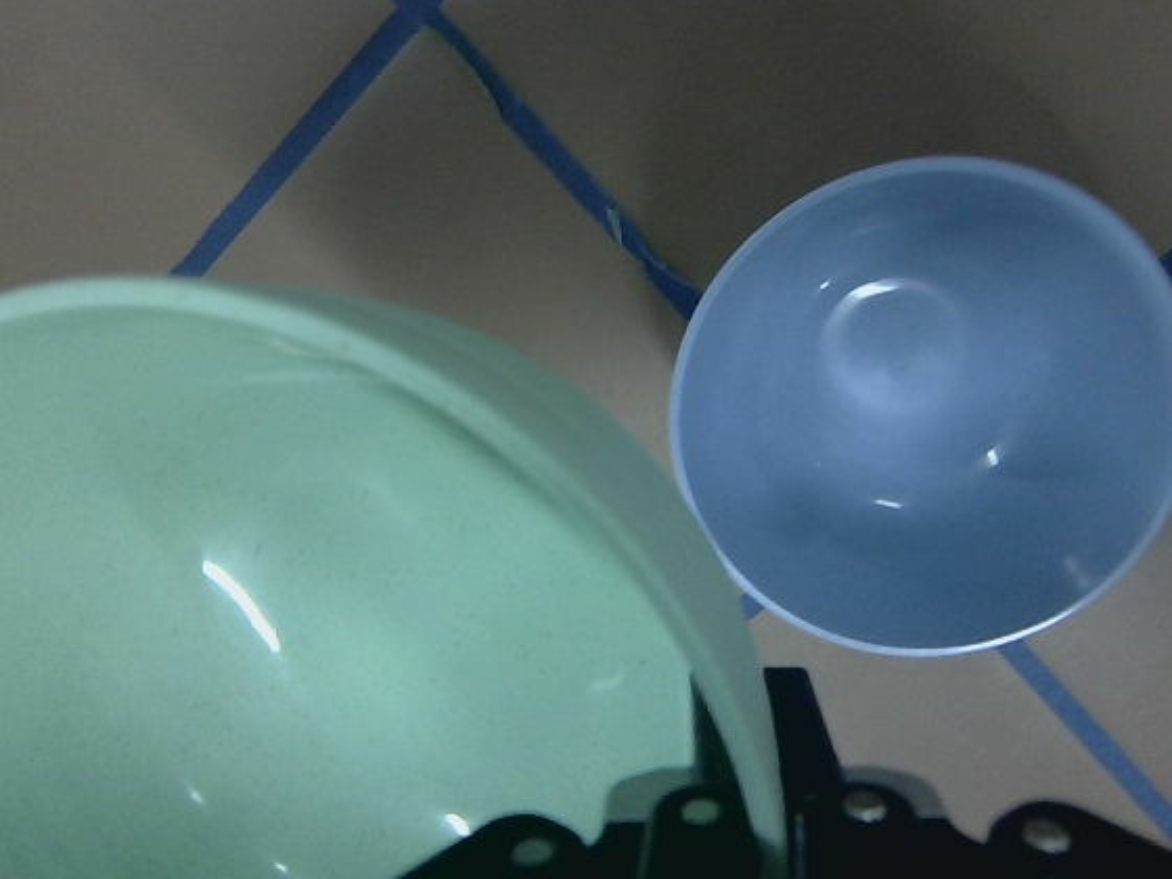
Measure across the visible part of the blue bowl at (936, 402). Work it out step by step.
True size: about 15.0 cm
Opposite edges: (810, 193), (1064, 617)
Size in pixels = sqrt((1064 - 810)^2 + (617 - 193)^2) = 494 px
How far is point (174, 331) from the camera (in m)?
0.161
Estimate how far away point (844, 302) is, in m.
0.334
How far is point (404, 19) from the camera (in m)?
0.331
